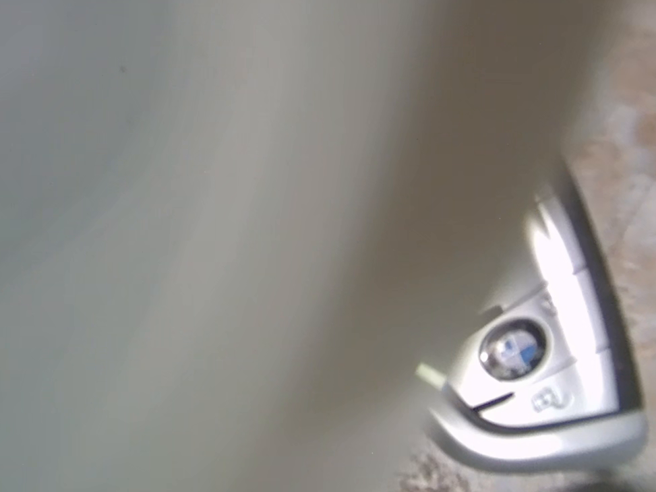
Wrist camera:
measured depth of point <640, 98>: 9cm
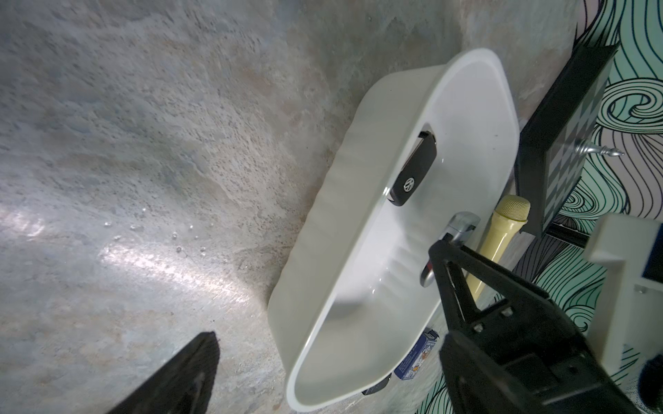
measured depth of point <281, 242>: 17cm
